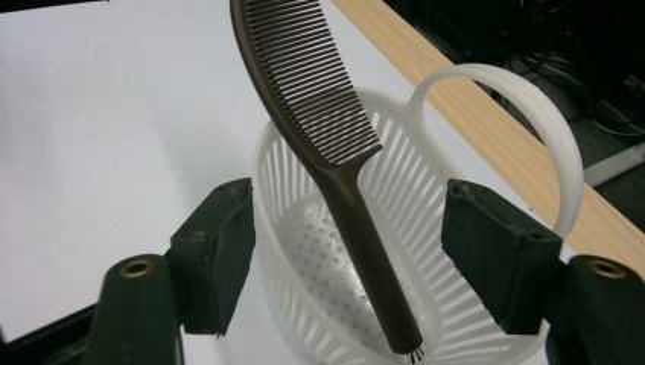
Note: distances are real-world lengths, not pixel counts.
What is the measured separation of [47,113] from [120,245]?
5.78 inches

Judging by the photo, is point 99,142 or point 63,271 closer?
point 63,271

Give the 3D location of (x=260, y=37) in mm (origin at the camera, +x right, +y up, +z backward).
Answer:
(-26, 62, -142)

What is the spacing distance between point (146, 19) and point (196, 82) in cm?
12.1

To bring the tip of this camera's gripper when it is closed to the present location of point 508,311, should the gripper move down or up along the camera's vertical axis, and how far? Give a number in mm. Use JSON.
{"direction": "down", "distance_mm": 23}

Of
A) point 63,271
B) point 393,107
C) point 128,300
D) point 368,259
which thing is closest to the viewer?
point 128,300

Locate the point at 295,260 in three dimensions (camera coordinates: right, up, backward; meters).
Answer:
(-0.017, -0.051, -0.213)

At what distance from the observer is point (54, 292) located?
19.2 cm

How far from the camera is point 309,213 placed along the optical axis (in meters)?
0.230

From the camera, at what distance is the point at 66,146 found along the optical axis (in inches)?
9.91

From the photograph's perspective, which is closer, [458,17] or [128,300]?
[128,300]

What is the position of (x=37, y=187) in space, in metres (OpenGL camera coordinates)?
(-0.199, -0.004, -0.229)

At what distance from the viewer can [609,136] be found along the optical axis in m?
1.307

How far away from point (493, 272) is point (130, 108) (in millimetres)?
299

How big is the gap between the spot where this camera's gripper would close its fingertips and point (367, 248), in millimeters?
35

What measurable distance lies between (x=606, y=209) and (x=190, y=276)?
14.24 inches

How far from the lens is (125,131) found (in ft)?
0.872

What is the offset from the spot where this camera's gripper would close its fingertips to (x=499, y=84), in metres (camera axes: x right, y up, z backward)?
(0.054, 0.041, -0.004)

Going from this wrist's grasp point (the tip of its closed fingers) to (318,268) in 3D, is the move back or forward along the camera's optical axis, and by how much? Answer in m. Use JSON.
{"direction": "forward", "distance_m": 0.099}

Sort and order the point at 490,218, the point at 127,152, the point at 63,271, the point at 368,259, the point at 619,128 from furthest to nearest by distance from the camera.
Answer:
1. the point at 619,128
2. the point at 127,152
3. the point at 63,271
4. the point at 368,259
5. the point at 490,218

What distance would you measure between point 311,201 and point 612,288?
0.182 meters

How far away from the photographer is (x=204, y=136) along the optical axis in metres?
0.271

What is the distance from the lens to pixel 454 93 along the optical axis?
34.5 centimetres

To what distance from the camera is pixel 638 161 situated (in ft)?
3.898

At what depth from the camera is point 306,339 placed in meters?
0.177

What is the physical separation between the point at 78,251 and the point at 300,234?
0.140 meters

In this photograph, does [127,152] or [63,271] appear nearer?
[63,271]
